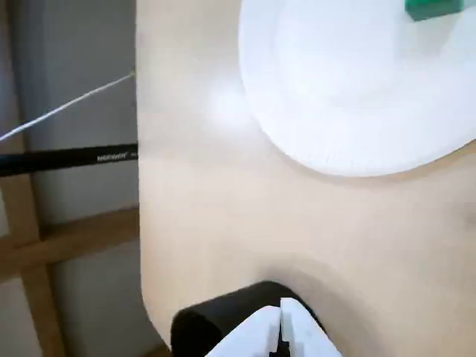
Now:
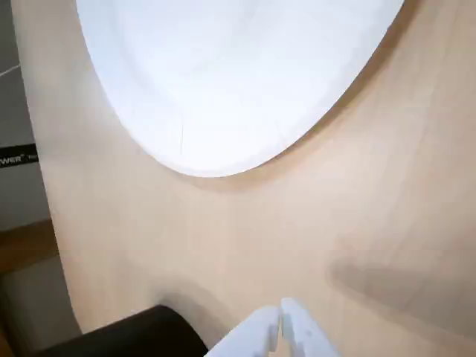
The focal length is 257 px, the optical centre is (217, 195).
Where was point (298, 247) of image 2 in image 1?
[434, 231]
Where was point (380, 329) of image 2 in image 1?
out of view
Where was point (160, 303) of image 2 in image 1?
[267, 279]
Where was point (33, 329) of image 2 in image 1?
[85, 310]
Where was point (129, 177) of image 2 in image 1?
[253, 173]
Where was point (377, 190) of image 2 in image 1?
out of view
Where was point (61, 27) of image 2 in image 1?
[200, 51]
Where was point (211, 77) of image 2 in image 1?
[372, 101]
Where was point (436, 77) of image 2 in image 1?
out of view
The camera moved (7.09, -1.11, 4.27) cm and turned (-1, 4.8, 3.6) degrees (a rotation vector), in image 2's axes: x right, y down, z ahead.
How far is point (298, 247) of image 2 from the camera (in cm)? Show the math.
In image 1: (434, 231)
Lens distortion: small
With the camera's turn undone = (434, 231) rotated by (1, -4.8, -3.6) degrees = (401, 212)
Shift in x = 401 - 298 = 103 px
Pixels from centre = 401 - 217 = 184 px
Depth = (focal length * move right - pixels from centre * move ahead) / shift = (257 * 7.09 - 184 * 4.27) / 103 = (1822.13 - 785.68) / 103 = 1036.45 / 103 = 10.1 cm
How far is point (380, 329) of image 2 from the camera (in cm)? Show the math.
In image 1: out of view, so can't triangulate
Estimated depth: about 9.1 cm
